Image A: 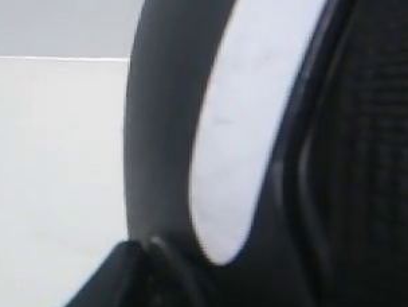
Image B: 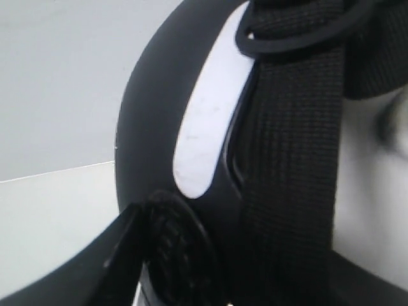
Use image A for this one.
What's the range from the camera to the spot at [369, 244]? The scene depth at the spot at [369, 244] is 0.075 meters.
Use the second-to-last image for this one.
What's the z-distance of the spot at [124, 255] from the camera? In camera coordinates, the spot at [124, 255] has a depth of 0.112 meters.
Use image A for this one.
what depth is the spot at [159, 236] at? The distance from the camera to the spot at [159, 236] comes out to 0.110 meters.
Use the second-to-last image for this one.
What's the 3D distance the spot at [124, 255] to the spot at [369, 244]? The distance of the spot at [124, 255] from the spot at [369, 244] is about 0.049 meters.
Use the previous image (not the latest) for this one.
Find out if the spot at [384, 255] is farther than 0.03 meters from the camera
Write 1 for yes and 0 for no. 1
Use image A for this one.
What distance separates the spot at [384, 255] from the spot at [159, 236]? Taking depth into account, the spot at [384, 255] and the spot at [159, 236] are 0.046 meters apart.
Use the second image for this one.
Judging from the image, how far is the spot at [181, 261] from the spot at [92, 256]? Straight-line distance, the spot at [181, 261] to the spot at [92, 256]: 0.026 meters.
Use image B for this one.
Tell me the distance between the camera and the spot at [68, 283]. In camera coordinates, the spot at [68, 283] has a depth of 0.068 meters.
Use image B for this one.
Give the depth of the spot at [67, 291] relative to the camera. From where the picture was taken, the spot at [67, 291] is about 0.064 meters away.
